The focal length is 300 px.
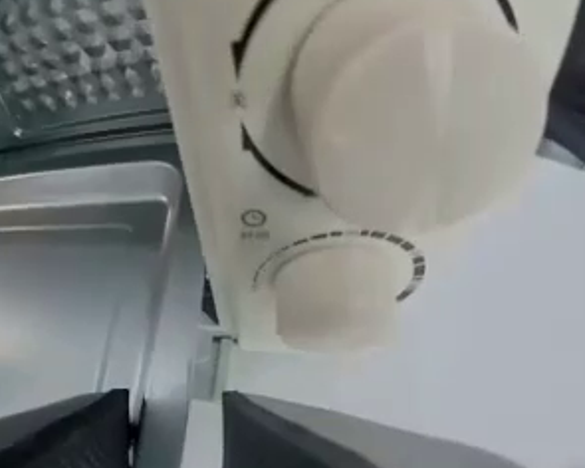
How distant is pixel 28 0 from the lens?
0.562 feet

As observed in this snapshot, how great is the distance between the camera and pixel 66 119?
0.912 feet

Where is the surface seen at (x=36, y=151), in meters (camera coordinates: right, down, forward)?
(-0.298, -0.109, 0.265)

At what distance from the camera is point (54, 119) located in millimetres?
273

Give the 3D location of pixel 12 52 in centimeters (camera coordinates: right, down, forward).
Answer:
(-28.1, -21.4, 20.1)

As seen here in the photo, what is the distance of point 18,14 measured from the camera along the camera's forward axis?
17.6 centimetres

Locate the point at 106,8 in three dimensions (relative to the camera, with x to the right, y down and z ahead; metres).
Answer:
(-0.153, -0.219, 0.206)

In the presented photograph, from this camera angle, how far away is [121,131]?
0.934 ft

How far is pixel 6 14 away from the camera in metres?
0.17

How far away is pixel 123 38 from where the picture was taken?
0.23 metres

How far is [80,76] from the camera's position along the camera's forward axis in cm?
24.7

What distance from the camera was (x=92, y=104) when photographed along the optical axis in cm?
27.3
